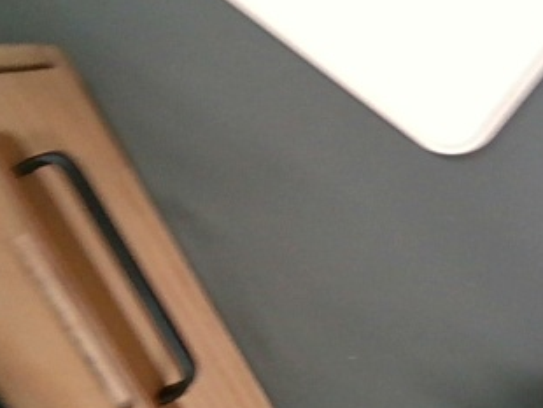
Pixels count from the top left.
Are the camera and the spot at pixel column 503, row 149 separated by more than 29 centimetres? yes
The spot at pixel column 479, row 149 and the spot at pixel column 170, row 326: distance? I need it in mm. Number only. 248
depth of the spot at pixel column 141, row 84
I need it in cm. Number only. 52.7
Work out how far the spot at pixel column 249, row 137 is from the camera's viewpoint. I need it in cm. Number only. 51.9
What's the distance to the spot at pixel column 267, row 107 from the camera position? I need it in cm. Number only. 51.0
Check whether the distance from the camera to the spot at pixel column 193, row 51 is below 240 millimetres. no
